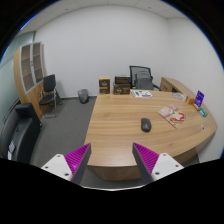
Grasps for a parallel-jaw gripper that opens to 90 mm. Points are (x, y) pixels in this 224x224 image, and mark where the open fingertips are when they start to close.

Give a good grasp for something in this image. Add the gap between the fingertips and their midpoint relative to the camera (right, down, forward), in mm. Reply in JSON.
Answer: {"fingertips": [[139, 124], [151, 126]], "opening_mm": 80, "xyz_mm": [197, 83, 484]}

